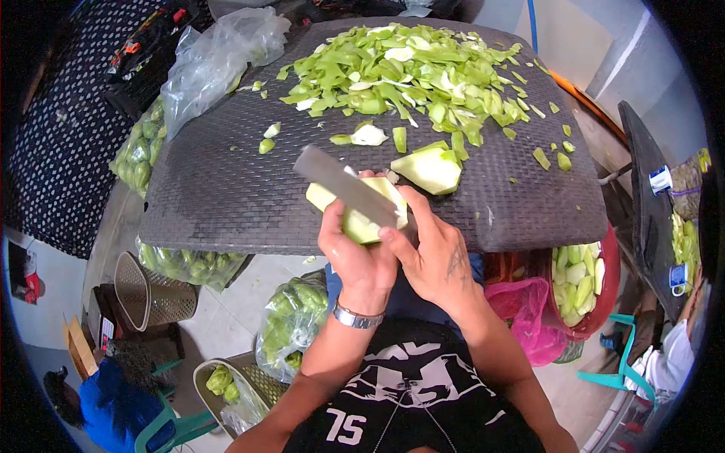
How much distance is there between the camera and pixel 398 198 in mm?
277

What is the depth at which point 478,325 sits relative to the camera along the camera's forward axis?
0.253 meters

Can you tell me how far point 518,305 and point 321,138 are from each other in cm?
73.6

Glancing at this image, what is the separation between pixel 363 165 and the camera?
39.6 cm

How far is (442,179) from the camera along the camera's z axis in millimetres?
342

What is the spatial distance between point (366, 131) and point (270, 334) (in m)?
0.587

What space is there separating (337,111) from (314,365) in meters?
0.457

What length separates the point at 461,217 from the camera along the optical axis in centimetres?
35.9

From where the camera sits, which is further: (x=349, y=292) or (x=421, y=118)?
(x=421, y=118)

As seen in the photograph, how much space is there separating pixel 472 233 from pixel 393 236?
18.4 cm

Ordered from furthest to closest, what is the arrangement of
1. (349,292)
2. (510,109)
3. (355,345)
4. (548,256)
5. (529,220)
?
(548,256) → (510,109) → (529,220) → (355,345) → (349,292)

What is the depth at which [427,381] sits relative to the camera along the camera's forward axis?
0.275 m

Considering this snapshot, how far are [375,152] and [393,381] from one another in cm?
38.1

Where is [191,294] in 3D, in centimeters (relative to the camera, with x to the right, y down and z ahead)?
(-93.8, 38.4, 100.3)

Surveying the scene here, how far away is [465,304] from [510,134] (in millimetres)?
358

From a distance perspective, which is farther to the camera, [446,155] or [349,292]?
[446,155]

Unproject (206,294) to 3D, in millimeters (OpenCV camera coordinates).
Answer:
(-847, 382, 1032)

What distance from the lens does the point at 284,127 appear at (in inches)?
17.06

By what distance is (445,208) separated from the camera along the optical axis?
36.6cm

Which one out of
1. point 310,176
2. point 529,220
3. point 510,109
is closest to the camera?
point 310,176

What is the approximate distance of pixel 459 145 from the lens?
38.2cm

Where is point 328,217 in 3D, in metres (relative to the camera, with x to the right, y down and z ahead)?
(-0.036, -0.008, 0.253)

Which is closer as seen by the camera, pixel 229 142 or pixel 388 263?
pixel 388 263
